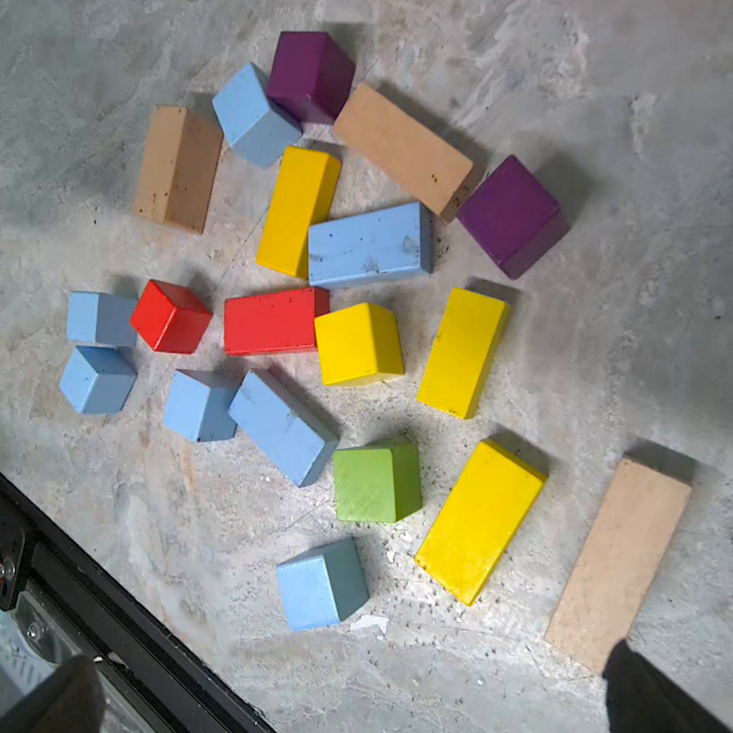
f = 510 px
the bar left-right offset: 3.2cm left
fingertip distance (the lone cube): 14.6cm
